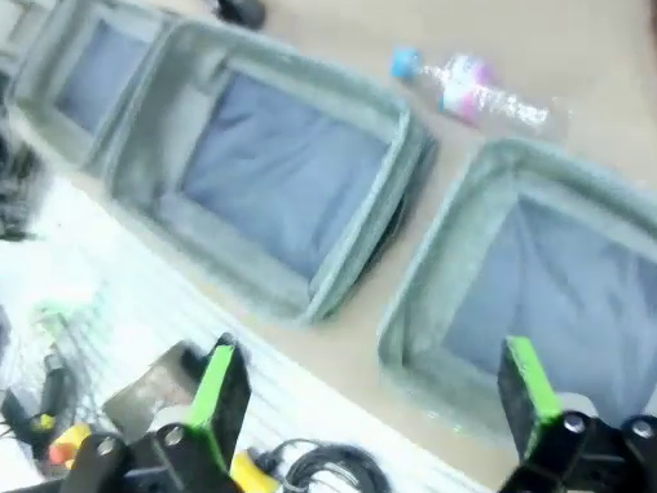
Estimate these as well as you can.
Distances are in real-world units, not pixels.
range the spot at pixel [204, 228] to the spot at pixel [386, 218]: 9.0 inches
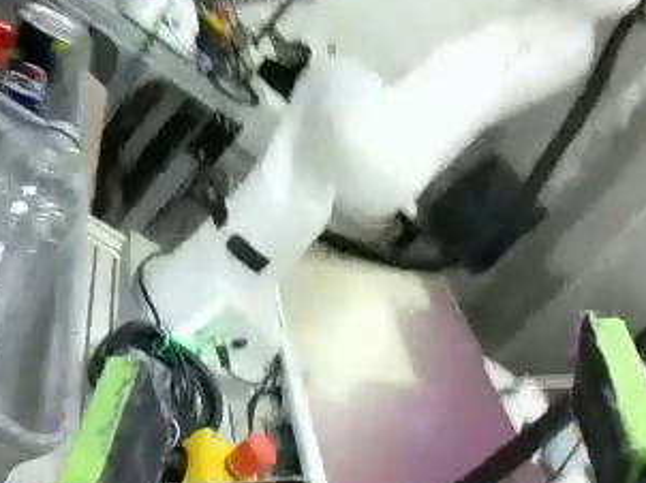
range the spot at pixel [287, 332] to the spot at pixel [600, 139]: 105.7 inches
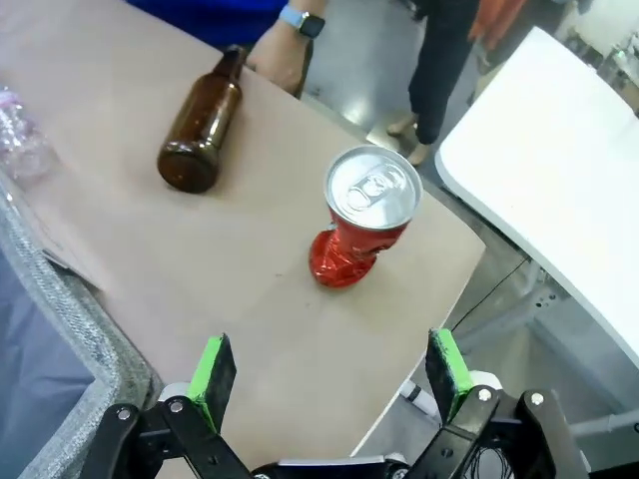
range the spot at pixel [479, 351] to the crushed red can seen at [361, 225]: 50.6 inches
